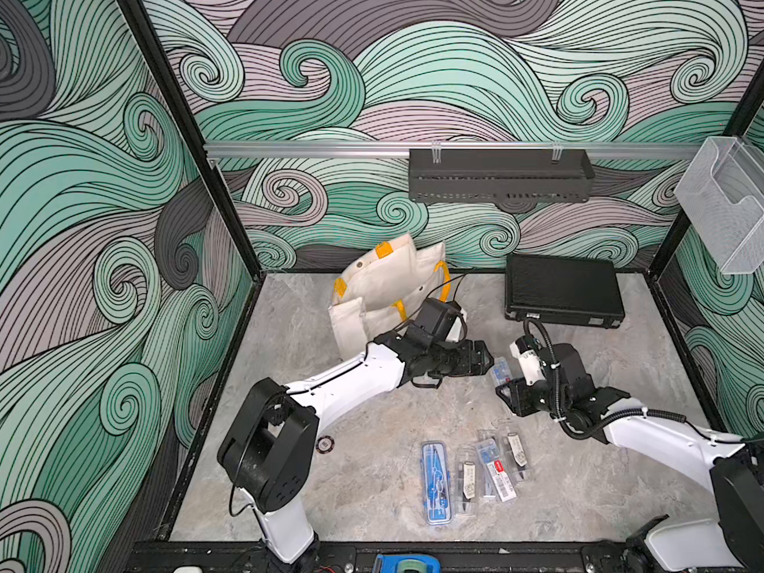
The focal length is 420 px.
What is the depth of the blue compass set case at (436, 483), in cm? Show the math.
Opposite edges: (436, 440), (436, 526)
True size ≈ 16.2 cm
Apparent size = 526 - 440 = 86 px
Distance from the camera = focal length * true size / apparent size = 420 * 16.2 / 86 = 79.1 cm
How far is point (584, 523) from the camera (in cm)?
80.2
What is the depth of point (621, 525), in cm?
80.2
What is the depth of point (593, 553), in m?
0.762
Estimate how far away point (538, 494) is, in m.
0.835
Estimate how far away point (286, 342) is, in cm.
107.6
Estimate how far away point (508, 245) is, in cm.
122.5
